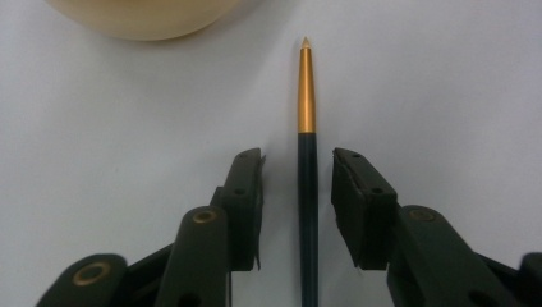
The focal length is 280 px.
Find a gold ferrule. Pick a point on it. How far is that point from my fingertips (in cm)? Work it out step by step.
Where the fingertips would meet: at (294, 172), depth ≈ 11.4 cm
Gold ferrule: at (307, 115), depth ≈ 11.4 cm
Ahead = object depth - fingertip depth = 11.4 - 11.4 = 0.0 cm
Right of the fingertips ≈ 0.5 cm
Down from the fingertips ≈ -2.3 cm
Total distance = √(ahead² + right² + down²) = √(0.0² + 0.5² + (-2.3)²) = 2.4 cm
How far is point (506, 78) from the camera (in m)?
0.119
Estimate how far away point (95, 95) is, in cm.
11.7
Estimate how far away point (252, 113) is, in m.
0.117
